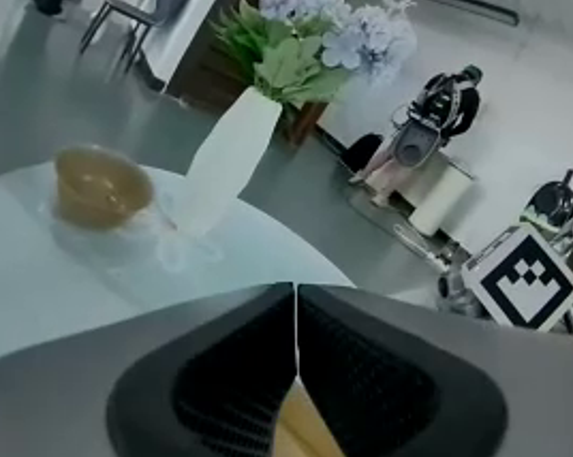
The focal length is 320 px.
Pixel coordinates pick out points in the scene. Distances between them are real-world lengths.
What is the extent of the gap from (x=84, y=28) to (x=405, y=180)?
3.369 m

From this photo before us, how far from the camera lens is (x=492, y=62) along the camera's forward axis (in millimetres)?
2555

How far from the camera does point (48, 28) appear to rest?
1.784m

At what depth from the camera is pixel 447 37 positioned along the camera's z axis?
2.797m

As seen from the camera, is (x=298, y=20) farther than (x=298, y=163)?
No

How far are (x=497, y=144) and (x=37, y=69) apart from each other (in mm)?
3613

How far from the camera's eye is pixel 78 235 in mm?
324

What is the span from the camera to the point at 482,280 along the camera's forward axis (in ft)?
0.676

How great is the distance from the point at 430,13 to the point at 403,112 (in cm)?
130.0

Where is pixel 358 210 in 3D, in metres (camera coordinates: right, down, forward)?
(0.580, -0.135, 2.627)

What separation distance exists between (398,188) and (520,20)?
7.152ft

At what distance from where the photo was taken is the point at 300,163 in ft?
9.081

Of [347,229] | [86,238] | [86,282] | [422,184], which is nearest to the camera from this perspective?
[86,282]

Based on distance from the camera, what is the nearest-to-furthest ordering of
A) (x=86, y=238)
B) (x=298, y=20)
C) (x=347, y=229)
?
(x=298, y=20), (x=86, y=238), (x=347, y=229)

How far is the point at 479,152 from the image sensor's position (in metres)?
2.743

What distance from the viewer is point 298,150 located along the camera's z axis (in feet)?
9.843

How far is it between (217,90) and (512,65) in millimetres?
2828

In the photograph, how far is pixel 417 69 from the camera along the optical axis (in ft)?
9.972

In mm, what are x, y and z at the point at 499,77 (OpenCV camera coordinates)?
(2092, -1343, 2542)

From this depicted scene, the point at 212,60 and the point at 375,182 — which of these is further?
the point at 375,182

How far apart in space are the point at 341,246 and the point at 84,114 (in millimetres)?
1589

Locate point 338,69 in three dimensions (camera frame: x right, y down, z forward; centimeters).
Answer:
(5.4, -16.0, 29.9)

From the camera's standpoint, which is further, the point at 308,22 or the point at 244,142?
the point at 244,142
